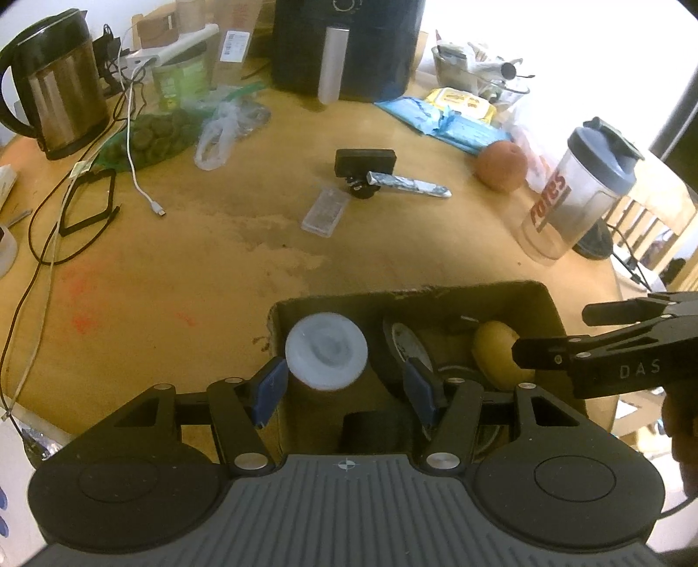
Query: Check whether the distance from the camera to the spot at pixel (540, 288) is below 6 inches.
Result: no
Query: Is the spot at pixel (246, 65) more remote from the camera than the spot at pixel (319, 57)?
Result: yes
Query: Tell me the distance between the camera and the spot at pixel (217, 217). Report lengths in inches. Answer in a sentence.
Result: In camera coordinates, the spot at pixel (217, 217) has a depth of 13.3 inches.
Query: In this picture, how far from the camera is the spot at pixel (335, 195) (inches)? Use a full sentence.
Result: The camera's distance to the spot at pixel (335, 195) comes out to 14.4 inches.
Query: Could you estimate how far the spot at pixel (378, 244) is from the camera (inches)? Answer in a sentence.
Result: Along the camera's viewing axis, the spot at pixel (378, 244) is 13.6 inches out.
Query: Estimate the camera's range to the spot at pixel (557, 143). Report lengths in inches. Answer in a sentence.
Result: Relative to the camera, the spot at pixel (557, 143) sits at a depth of 15.7 inches.
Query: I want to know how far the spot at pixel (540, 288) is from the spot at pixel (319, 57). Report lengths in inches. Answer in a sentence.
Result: The estimated distance from the spot at pixel (319, 57) to the spot at pixel (540, 288) is 18.5 inches.
